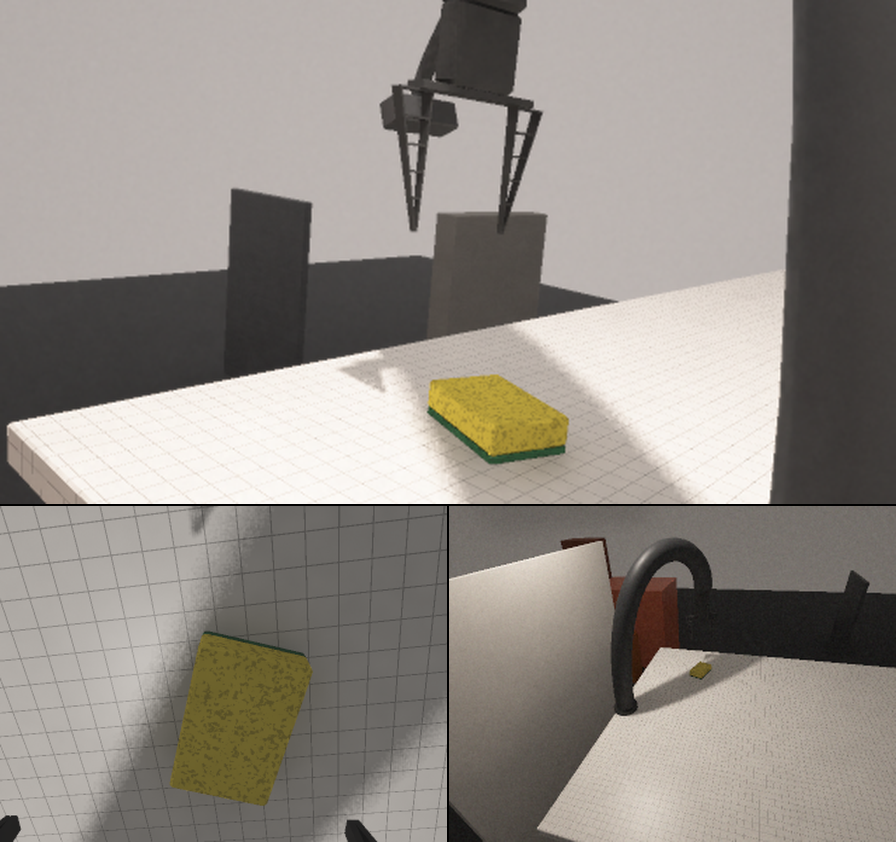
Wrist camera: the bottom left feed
How far does the sponge at pixel (238,717) lie from the point of view of this shot (cm)? Return JSON. Answer: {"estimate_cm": 21.6}
How far does the spot at (261,715) lie from the point of view of this shot (cm)? Return JSON. Answer: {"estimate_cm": 21.4}
How far does the spot at (140,661) lie from the point of view of this shot (cm)? Return JSON. Answer: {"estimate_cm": 23.5}
How far does the spot at (74,639) lie from the point of view of this shot (cm)? Return JSON. Answer: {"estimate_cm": 23.1}
